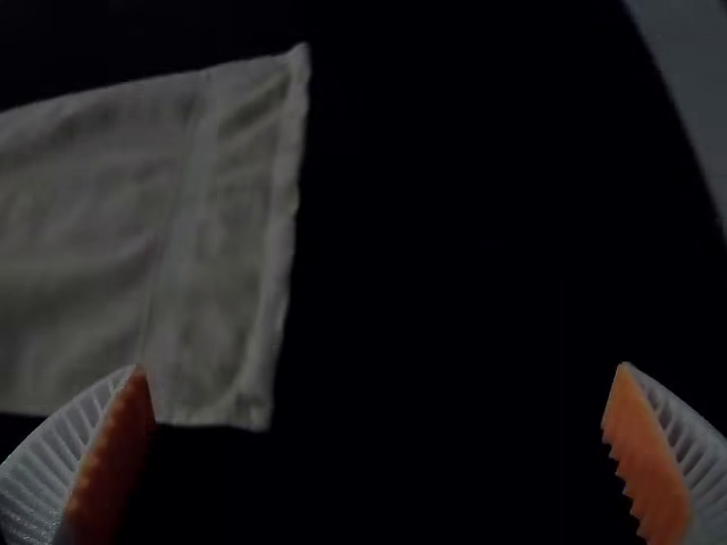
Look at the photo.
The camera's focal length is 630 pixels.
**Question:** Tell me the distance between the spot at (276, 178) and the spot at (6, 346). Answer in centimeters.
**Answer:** 21cm

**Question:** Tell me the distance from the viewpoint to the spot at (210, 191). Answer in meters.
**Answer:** 0.38m

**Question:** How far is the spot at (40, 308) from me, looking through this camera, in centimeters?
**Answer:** 35cm

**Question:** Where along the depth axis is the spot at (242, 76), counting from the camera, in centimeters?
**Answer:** 43cm

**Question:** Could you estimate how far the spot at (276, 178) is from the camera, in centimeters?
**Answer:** 38cm

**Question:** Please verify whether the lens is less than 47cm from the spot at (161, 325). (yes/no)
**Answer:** Yes

